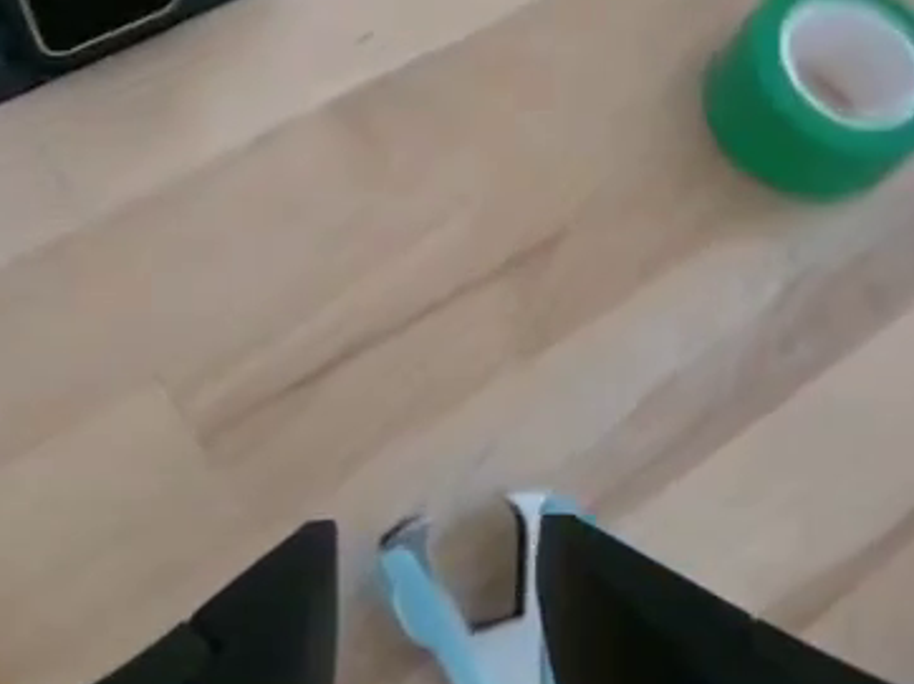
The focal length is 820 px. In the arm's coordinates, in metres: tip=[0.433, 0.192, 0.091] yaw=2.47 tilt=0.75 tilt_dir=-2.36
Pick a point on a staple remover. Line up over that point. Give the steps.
Staple remover: at (483, 637)
Spot straight below the gripper: (358, 627)
Error right in the image ≈ 0.026 m
Error up in the image ≈ -0.004 m
Image right, in the arm's axes = (cos(yaw), sin(yaw)) = (cos(2.47), sin(2.47)) = (-0.783, 0.622)
Image up, in the arm's axes = (-sin(yaw), cos(yaw)) = (-0.622, -0.783)
Move = error right × image right + error up × image up = 0.026 × (-0.783, 0.622) + (-0.004) × (-0.622, -0.783) = (-0.018, 0.019) m
Goal = tip + move = (0.433, 0.192) + (-0.018, 0.019) = (0.415, 0.211) m
Distance to move = √((-0.018)² + 0.019²) = 0.026 m
Lined up before moving (within 0.02 m)? 0.026 ≥ 0.02, so no
